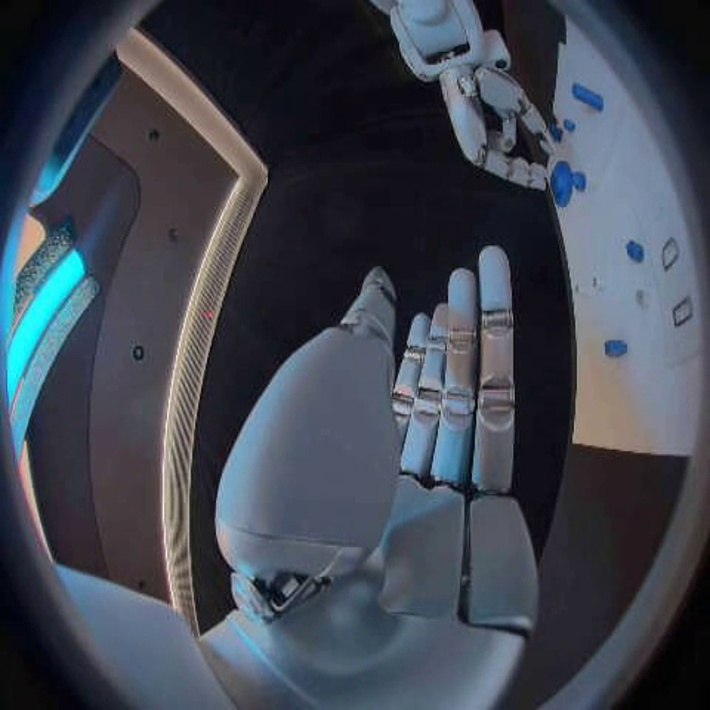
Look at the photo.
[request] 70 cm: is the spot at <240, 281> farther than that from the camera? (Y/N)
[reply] Y
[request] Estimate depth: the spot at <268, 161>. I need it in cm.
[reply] 138.0 cm from the camera.
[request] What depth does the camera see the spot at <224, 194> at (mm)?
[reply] It's about 1186 mm away.
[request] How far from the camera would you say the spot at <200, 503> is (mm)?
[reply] It's 818 mm away.
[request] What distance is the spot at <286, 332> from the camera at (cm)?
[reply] I'd say 81.7 cm.
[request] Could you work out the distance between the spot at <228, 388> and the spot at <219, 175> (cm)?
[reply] Approximately 135.5 cm.
